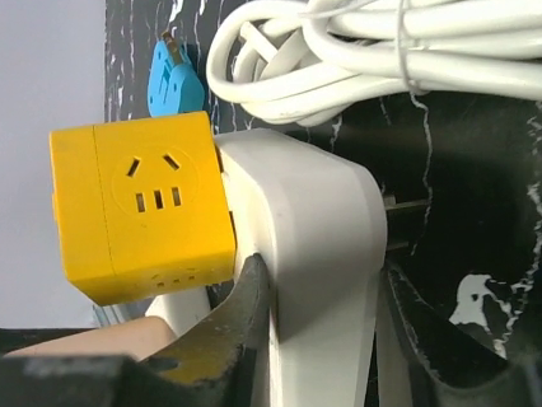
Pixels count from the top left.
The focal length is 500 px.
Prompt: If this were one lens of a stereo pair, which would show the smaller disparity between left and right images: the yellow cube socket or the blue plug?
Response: the blue plug

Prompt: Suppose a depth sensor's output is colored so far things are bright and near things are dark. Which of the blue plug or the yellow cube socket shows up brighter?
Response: the blue plug

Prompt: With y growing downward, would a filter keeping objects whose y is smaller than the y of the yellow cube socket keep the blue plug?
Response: yes

